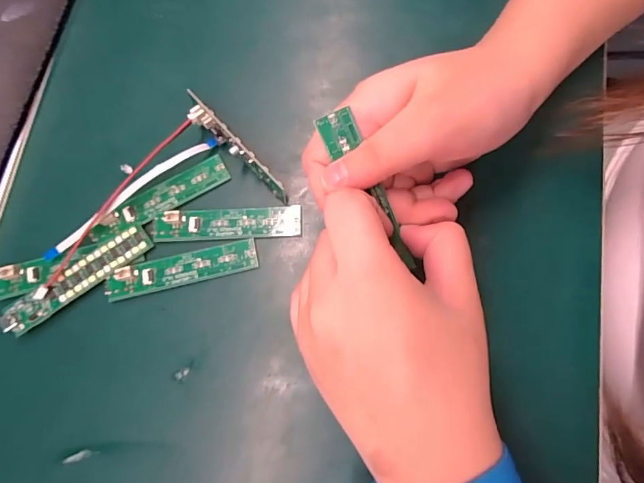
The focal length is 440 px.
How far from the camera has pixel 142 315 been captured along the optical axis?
0.25 metres

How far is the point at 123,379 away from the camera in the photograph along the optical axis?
0.24 meters

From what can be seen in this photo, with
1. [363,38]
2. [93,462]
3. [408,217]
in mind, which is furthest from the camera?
[363,38]

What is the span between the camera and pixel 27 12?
30.0 cm

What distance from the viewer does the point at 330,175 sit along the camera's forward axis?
19.5 centimetres

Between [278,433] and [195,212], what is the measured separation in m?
0.13

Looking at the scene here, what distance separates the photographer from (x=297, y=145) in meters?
0.27

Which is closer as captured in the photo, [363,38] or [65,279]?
[65,279]

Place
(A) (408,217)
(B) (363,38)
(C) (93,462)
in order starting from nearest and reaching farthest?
(A) (408,217)
(C) (93,462)
(B) (363,38)

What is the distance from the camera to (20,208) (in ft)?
0.88

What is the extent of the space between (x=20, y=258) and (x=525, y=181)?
287mm

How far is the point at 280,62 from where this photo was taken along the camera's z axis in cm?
28.4

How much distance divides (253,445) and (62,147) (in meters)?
0.21

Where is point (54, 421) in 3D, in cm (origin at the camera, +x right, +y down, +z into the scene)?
(-14.0, 9.4, 24.3)

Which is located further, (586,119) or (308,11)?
(308,11)

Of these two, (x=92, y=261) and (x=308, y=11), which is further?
(x=308, y=11)

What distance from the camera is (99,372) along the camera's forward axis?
246 millimetres

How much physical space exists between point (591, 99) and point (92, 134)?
0.28 metres

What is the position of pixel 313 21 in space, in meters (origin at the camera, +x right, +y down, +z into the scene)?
(-0.005, -0.142, 0.286)

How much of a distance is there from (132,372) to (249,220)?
102mm

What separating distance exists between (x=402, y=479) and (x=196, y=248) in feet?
0.53

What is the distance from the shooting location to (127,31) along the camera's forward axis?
0.969ft

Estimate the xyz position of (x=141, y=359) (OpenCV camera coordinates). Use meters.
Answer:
(-0.097, 0.064, 0.246)
